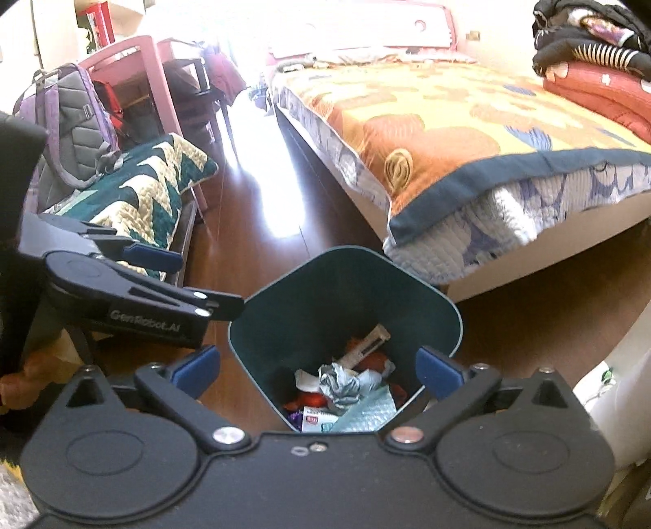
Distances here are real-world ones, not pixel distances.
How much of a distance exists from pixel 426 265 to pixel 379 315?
10.8 cm

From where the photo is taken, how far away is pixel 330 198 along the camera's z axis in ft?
3.539

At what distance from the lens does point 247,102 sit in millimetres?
2489

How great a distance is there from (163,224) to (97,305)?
24.42 inches

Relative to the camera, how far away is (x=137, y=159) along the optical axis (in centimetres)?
67.1

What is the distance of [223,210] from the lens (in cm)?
114.0

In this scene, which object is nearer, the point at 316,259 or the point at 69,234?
the point at 69,234

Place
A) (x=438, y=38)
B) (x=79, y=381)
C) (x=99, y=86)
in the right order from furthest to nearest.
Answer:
1. (x=438, y=38)
2. (x=99, y=86)
3. (x=79, y=381)

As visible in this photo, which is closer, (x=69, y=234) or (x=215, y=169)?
(x=69, y=234)

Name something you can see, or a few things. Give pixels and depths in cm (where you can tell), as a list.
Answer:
- pink desk (134, 61): 70.8 cm
- backpack (68, 118)

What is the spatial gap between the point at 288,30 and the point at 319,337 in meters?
2.074

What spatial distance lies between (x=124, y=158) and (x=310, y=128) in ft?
1.945

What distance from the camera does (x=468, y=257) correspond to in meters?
0.378

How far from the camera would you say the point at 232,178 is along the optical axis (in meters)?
1.367

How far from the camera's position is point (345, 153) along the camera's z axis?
61.6 centimetres

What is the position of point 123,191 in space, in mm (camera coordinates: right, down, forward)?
(-395, -169, 501)

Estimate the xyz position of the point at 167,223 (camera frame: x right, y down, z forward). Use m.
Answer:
(-0.361, -0.125, 0.652)

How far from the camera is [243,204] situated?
1148 mm
